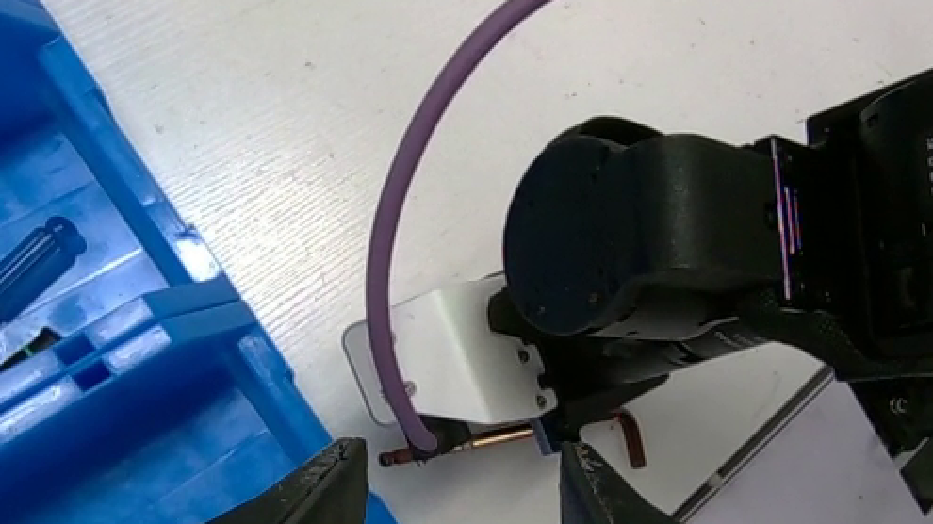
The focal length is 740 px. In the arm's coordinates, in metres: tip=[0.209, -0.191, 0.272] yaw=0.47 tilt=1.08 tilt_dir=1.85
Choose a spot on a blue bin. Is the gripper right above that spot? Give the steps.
Blue bin: at (100, 494)
Where the gripper would land: (309, 480)
Offset right in the picture ~ -0.099 m
Offset up in the picture ~ -0.008 m
Picture right, in the arm's axes = (cos(yaw), sin(yaw)) = (cos(0.47), sin(0.47)) = (0.892, 0.453)
Picture up, in the arm's axes = (-sin(yaw), cos(yaw)) = (-0.453, 0.892)
Move = offset right * picture right + offset up * picture up = -0.099 * (0.892, 0.453) + (-0.008) * (-0.453, 0.892) = (-0.085, -0.052) m
Goal = tip + move = (0.209, -0.191) + (-0.085, -0.052) = (0.124, -0.243) m
Distance to move = sqrt((-0.085)**2 + (-0.052)**2) = 0.100 m
Lined up (within 0.02 m)? 0.100 >= 0.02, so no
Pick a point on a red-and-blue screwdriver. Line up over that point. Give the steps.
Red-and-blue screwdriver: at (51, 249)
Where the gripper would land: (309, 480)
Offset right in the picture ~ -0.128 m
Offset up in the picture ~ 0.108 m
Picture right, in the arm's axes = (cos(yaw), sin(yaw)) = (cos(0.47), sin(0.47)) = (0.892, 0.453)
Picture up, in the arm's axes = (-sin(yaw), cos(yaw)) = (-0.453, 0.892)
Move = offset right * picture right + offset up * picture up = -0.128 * (0.892, 0.453) + 0.108 * (-0.453, 0.892) = (-0.163, 0.038) m
Goal = tip + move = (0.209, -0.191) + (-0.163, 0.038) = (0.046, -0.153) m
Distance to move = sqrt((-0.163)**2 + 0.038**2) = 0.167 m
Lined up before the move (within 0.02 m)? 0.167 >= 0.02, so no
